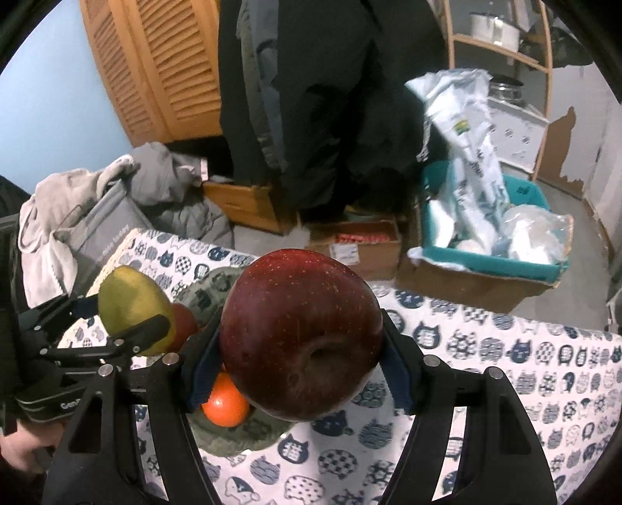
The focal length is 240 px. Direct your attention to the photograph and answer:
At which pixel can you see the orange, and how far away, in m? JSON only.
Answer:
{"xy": [226, 402], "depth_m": 0.203}

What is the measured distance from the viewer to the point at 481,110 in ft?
1.020

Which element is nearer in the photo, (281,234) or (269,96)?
(269,96)

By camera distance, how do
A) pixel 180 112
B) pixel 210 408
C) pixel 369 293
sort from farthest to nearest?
pixel 180 112 → pixel 210 408 → pixel 369 293

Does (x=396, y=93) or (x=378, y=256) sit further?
(x=378, y=256)

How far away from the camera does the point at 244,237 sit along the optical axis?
3.145 ft

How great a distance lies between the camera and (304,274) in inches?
3.57

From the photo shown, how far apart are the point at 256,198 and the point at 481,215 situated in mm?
664

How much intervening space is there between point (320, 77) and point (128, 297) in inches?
15.53

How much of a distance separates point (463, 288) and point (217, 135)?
0.769 m

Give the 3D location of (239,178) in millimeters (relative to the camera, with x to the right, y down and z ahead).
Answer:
(-162, -194, 600)

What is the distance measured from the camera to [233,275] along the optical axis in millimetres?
356

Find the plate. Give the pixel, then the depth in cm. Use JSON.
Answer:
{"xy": [241, 431], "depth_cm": 22.4}

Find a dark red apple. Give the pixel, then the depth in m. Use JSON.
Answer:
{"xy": [301, 334], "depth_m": 0.080}

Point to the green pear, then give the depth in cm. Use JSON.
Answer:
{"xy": [134, 307], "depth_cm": 14.0}

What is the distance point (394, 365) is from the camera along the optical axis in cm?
8.0

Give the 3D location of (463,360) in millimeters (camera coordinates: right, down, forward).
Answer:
(197, 132, 220)

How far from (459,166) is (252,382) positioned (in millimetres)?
437

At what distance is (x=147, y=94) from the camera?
587 mm

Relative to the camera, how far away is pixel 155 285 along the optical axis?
0.162 metres

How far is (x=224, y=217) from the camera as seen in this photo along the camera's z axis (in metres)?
0.927
